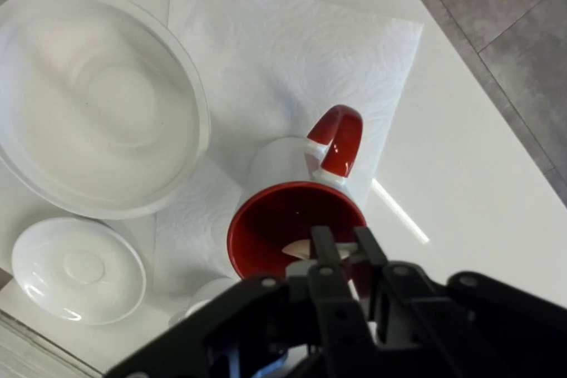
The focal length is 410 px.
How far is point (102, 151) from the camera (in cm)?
33.3
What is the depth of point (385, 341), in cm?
12.9
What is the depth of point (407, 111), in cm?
32.1
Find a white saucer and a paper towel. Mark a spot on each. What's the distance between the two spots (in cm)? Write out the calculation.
White saucer: at (78, 266), depth ~ 38.3 cm
Paper towel: at (292, 57), depth ~ 30.1 cm
Gap across the image ~ 25.8 cm
Depth gap = 38.3 - 30.1 = 8.2 cm
Straight-line distance = sqrt(gap across the image**2 + depth gap**2) = sqrt(25.8**2 + 8.2**2) = 27.1 cm
